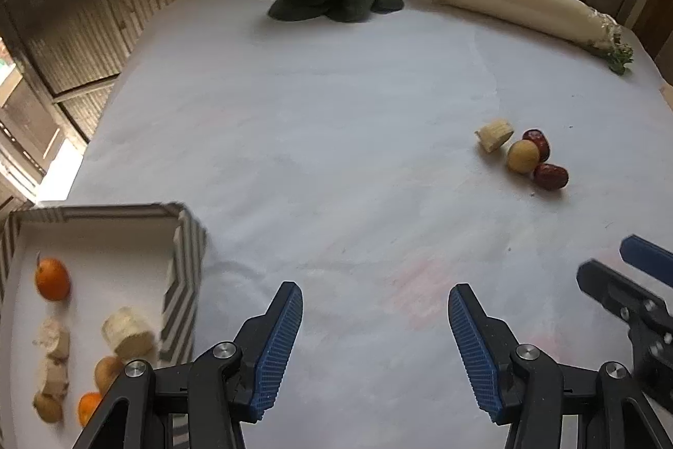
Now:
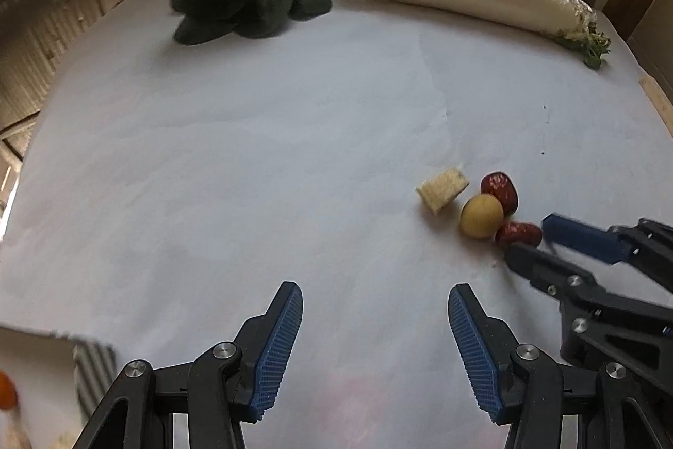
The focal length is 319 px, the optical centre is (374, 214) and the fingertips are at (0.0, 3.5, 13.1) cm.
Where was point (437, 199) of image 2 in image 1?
[491, 138]
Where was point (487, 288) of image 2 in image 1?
[527, 210]
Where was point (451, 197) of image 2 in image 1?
[501, 138]
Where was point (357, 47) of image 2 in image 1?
[426, 37]
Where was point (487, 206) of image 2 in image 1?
[527, 146]
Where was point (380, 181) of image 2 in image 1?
[447, 127]
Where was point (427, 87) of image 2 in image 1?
[481, 71]
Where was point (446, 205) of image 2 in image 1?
[497, 144]
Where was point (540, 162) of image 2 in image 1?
[568, 132]
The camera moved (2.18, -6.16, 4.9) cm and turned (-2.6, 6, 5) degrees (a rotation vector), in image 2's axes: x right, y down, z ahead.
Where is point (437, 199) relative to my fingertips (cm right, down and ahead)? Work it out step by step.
Match in image 1: (491, 138)
Lens distortion: too large to triangulate
Depth ≈ 16.8 cm
Right of the camera = (x - centre x) × depth / focal length = (437 - 374) × 16.8 / 319 = 3.3 cm
Down from the camera = (y - centre y) × depth / focal length = (199 - 214) × 16.8 / 319 = -0.8 cm
From the fingertips = (right, down, depth) - fingertips = (3.3, -0.8, 16.8) - (0.0, 3.5, 13.1) = (3.3, -4.3, 3.7) cm
Would the fingertips close on that exact spot? no
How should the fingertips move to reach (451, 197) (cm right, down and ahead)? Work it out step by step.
Match in image 1: (501, 138)
Lens distortion: too large to triangulate
Depth ≈ 16.8 cm
Right of the camera = (x - centre x) × depth / focal length = (451 - 374) × 16.8 / 319 = 4.1 cm
Down from the camera = (y - centre y) × depth / focal length = (197 - 214) × 16.8 / 319 = -0.9 cm
From the fingertips = (right, down, depth) - fingertips = (4.1, -0.9, 16.8) - (0.0, 3.5, 13.1) = (4.1, -4.4, 3.7) cm
Would the fingertips close on that exact spot? no
